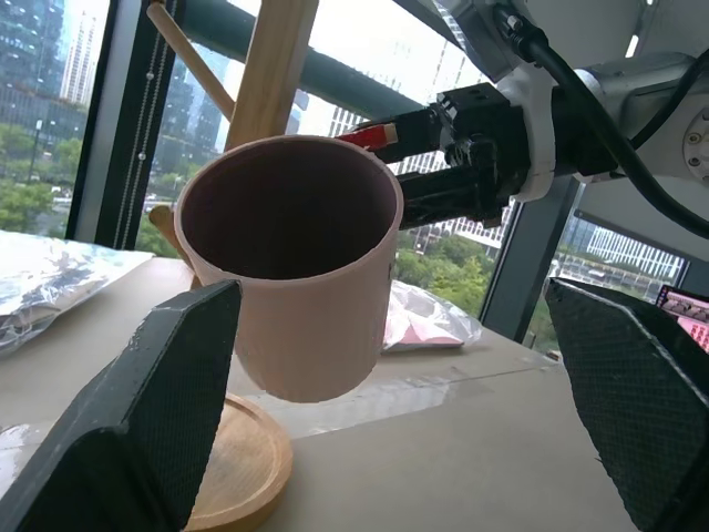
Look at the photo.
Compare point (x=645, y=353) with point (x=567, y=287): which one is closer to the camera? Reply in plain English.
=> Point (x=645, y=353) is the nearer one.
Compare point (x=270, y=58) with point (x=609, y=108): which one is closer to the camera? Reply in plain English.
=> Point (x=270, y=58) is the nearer one.
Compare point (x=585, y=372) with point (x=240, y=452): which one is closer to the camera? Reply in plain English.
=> Point (x=585, y=372) is the nearer one.
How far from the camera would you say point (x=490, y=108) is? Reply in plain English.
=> Depth: 21 centimetres.
